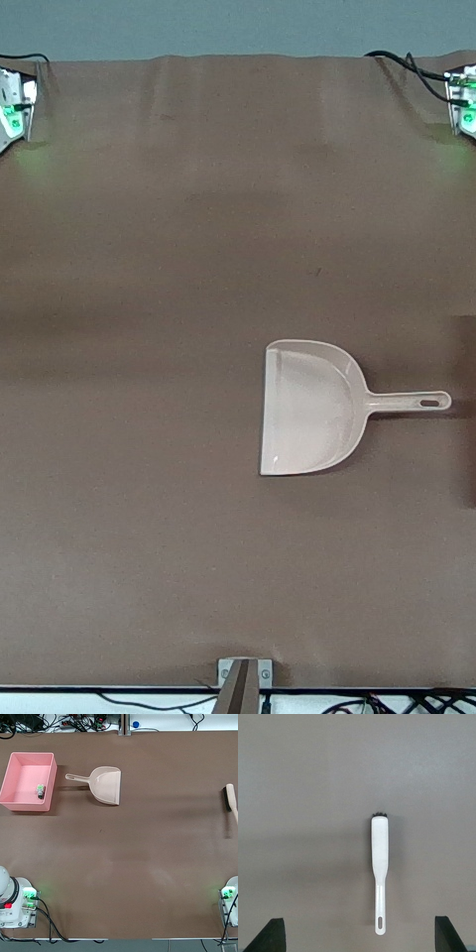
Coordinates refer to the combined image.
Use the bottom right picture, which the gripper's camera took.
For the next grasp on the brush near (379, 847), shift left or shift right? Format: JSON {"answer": "right"}
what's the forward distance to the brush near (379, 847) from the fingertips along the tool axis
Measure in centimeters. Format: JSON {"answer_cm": 43.5}
